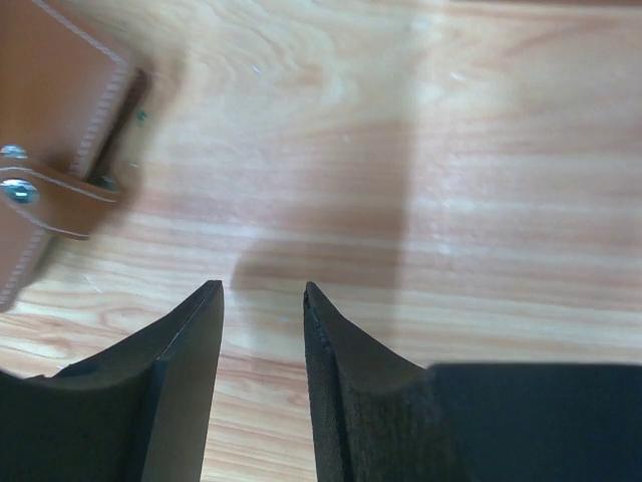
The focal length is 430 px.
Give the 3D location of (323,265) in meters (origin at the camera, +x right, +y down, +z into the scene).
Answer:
(0.000, 0.009, 0.152)

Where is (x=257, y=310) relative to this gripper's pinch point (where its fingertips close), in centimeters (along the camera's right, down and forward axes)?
(-0.3, 0.7, 1.2)

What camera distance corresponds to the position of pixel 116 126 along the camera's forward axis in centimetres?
15.1

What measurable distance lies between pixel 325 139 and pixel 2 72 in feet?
0.361

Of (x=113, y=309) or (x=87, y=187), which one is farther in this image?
(x=113, y=309)

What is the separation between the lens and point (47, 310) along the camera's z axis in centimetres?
17.3

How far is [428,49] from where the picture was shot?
134 millimetres

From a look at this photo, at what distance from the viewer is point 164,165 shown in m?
0.152

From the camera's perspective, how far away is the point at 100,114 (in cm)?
12.8

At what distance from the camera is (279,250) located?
0.503 ft

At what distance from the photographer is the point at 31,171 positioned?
0.123m

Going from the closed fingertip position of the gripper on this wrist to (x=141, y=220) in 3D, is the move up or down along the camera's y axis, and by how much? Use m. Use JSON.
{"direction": "up", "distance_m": 0.027}

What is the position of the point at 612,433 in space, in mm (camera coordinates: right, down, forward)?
(20, 14, 32)

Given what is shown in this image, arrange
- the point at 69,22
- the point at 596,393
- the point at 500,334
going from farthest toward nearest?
the point at 500,334 → the point at 69,22 → the point at 596,393

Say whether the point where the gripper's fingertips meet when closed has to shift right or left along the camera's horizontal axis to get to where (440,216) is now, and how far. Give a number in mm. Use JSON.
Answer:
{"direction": "right", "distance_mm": 60}

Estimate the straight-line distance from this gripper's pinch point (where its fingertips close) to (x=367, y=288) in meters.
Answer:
0.037

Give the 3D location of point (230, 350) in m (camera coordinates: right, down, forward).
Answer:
(-0.035, 0.043, 0.164)

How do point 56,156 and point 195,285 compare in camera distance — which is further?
point 195,285

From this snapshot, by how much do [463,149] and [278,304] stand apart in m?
0.081

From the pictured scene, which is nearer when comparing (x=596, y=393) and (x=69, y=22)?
(x=596, y=393)

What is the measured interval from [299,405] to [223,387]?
0.031 metres

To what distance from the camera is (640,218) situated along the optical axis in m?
0.136

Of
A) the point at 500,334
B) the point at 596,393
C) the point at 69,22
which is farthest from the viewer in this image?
the point at 500,334

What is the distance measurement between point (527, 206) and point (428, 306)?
44mm

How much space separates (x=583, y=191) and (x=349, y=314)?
3.22 inches

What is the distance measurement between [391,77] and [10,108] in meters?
0.126

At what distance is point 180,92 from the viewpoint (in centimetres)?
14.6
